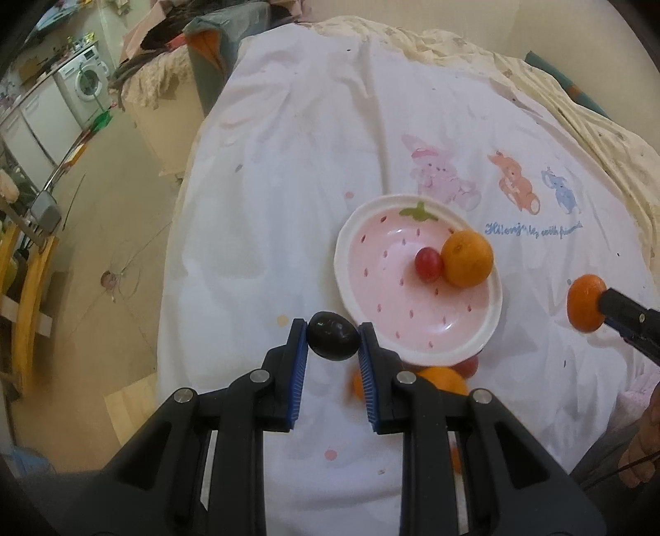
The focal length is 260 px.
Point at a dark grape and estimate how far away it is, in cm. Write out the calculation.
Position in the image: (333, 341)
Edge pixels: (319, 356), (345, 318)
Apparent size = √((345 − 319)² + (356 − 318)²) = 46 px
True size ≈ 2.1 cm
Depth = focal length × true size ÷ apparent size = 260 × 2.1 ÷ 46 = 11.9 cm
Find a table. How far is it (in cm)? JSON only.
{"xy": [289, 206], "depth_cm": 26.9}
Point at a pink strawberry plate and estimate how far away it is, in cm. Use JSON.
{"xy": [454, 342], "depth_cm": 22.4}
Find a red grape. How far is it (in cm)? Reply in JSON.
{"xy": [428, 265], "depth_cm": 25.2}
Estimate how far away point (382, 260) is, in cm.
27.2
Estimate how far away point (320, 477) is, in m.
0.152
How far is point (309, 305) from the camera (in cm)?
22.7
